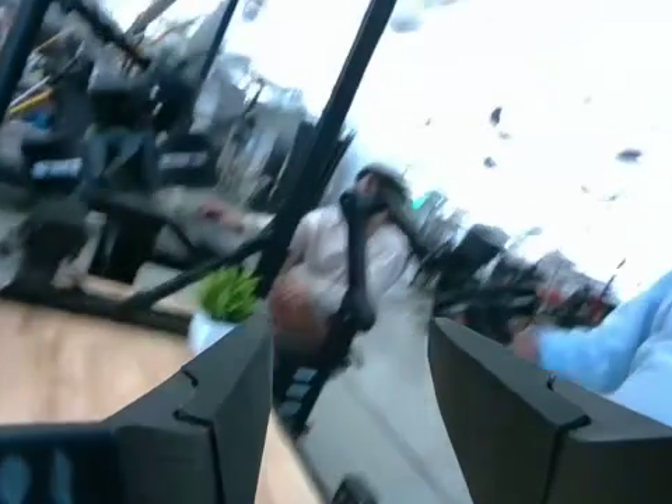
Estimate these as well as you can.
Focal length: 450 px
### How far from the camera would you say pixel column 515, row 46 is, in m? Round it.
2.8 m

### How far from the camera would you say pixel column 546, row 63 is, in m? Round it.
2.7 m

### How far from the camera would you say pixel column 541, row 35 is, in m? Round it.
2.7 m

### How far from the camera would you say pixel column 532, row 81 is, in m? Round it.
2.7 m

